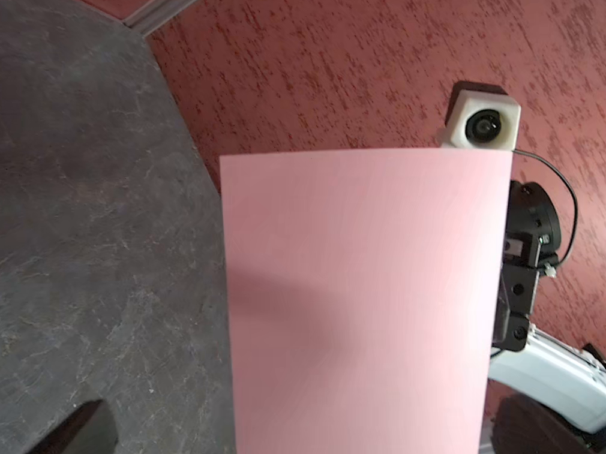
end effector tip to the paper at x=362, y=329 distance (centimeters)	2.4
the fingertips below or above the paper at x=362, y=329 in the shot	below
